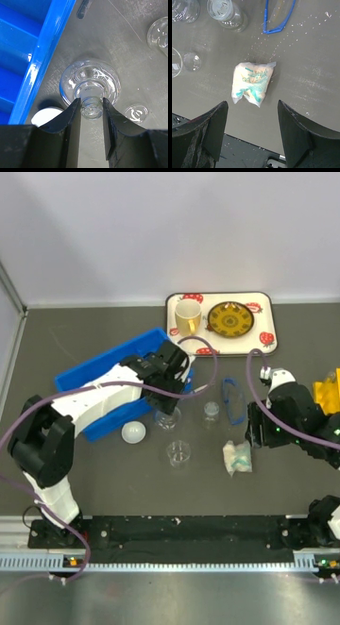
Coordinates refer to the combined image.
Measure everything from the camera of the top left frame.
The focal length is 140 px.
The range from the camera to the blue bin near x=8, y=52 is 19.8 centimeters.
Comparing how far pixel x=126, y=52 and pixel x=159, y=113 are from the camera, the farther is pixel x=159, y=113.
Comparing pixel x=11, y=81 with pixel x=65, y=146, the object at greater depth is pixel x=11, y=81.
The z-distance from the camera to pixel x=140, y=28 is 18.0 centimeters.
